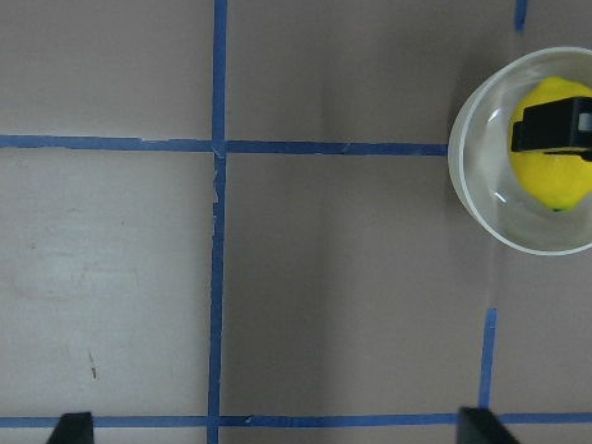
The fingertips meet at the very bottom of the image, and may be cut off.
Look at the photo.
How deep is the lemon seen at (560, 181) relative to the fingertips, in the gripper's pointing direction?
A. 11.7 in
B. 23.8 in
A
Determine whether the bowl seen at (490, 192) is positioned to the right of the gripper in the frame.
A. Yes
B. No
A
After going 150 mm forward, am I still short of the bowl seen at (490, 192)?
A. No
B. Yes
B
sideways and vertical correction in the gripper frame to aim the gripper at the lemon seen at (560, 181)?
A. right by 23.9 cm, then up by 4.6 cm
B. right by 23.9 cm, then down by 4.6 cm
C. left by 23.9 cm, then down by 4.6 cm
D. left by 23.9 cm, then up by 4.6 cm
A
